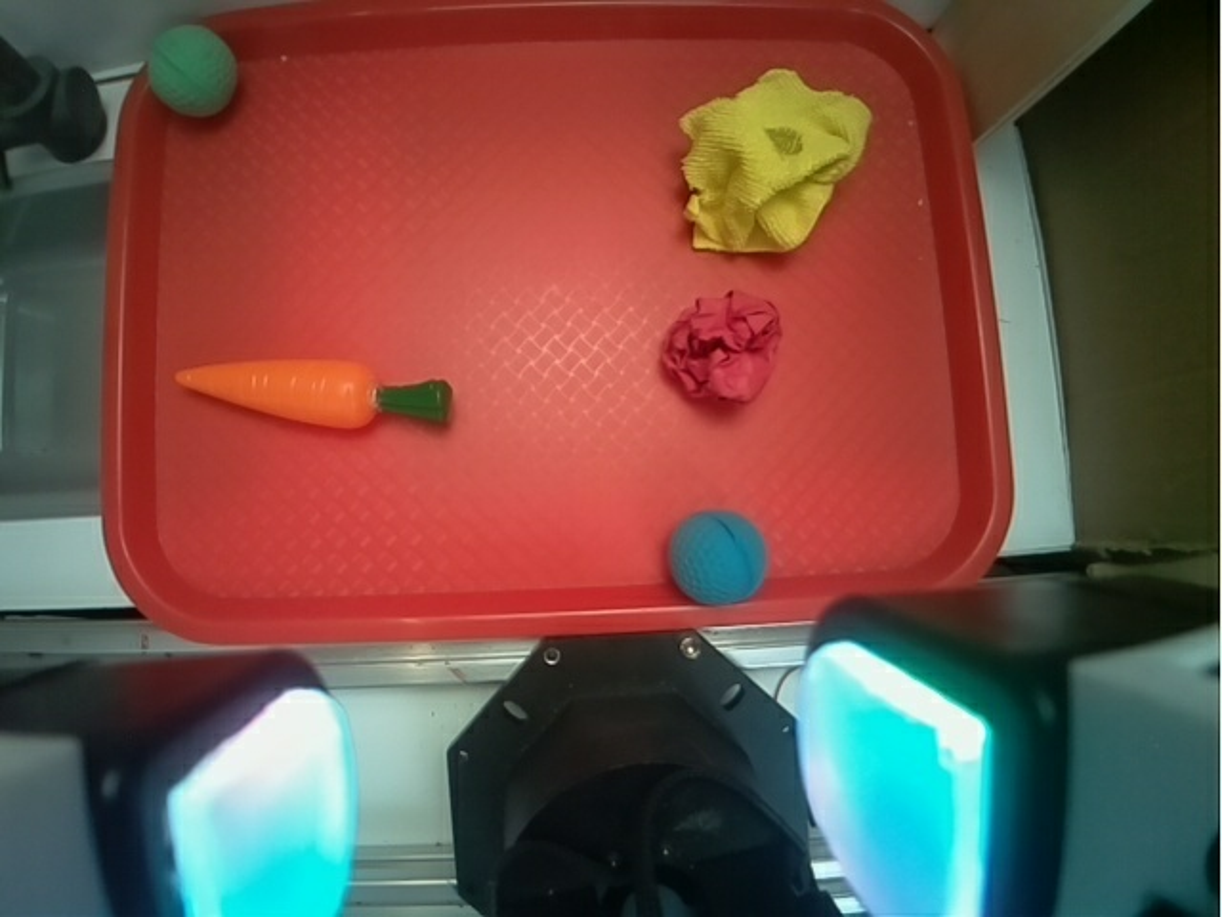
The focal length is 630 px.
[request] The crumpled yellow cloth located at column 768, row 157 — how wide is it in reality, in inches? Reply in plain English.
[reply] A grasp on the crumpled yellow cloth located at column 768, row 157 requires a jaw opening of about 3.1 in.
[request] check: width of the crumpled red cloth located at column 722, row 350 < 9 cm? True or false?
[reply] True
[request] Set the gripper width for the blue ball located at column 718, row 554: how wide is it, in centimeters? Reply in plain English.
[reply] The physical width of the blue ball located at column 718, row 554 comes out to 4.0 cm.
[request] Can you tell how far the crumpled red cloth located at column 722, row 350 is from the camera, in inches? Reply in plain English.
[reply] The distance from the camera to the crumpled red cloth located at column 722, row 350 is 10.4 in.
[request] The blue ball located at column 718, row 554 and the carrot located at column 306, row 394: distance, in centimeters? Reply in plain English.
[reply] Between the blue ball located at column 718, row 554 and the carrot located at column 306, row 394, the distance is 18.5 cm.
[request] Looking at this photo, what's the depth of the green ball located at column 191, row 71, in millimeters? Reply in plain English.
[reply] In camera coordinates, the green ball located at column 191, row 71 has a depth of 260 mm.
